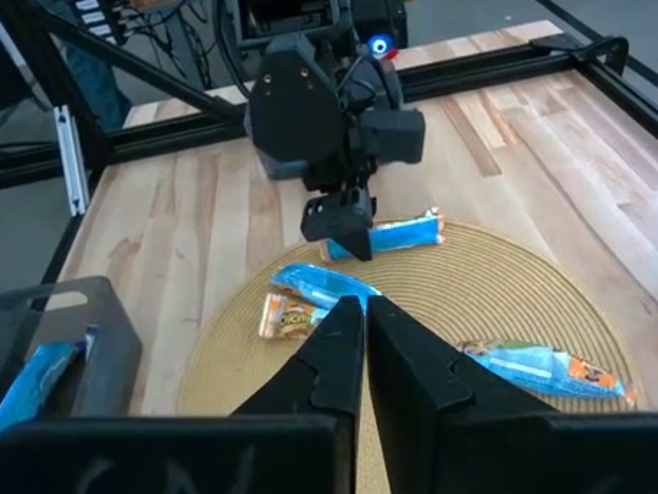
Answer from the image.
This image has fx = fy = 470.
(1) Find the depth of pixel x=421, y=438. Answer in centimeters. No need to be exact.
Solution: 7
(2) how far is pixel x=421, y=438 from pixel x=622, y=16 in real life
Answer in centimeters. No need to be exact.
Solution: 329
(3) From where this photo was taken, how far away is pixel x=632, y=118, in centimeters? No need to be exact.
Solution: 57
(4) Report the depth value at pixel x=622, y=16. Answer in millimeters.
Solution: 2595
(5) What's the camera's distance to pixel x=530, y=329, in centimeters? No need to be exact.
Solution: 40
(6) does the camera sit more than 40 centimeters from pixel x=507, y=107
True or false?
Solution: True
